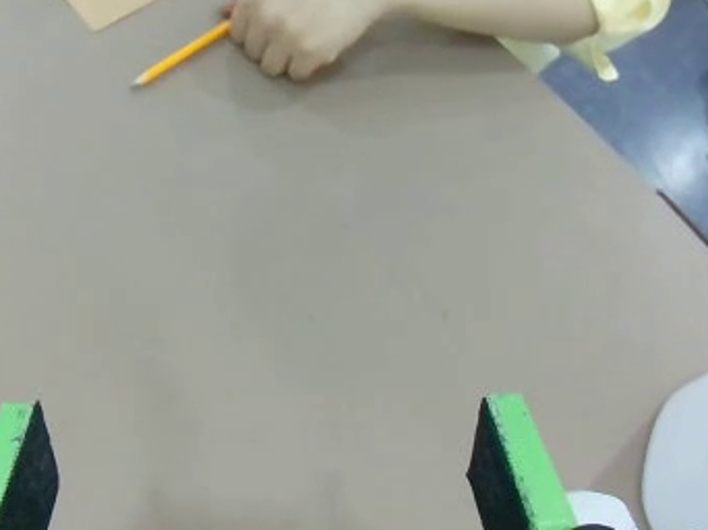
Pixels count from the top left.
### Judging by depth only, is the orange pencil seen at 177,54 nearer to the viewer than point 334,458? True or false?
False

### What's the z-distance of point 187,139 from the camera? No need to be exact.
52 cm

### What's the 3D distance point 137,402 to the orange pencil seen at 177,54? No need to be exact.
26 cm

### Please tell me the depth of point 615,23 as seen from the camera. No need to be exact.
56 cm

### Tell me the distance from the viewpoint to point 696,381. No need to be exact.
47 cm

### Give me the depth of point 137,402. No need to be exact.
44 cm

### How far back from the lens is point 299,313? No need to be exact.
48 cm

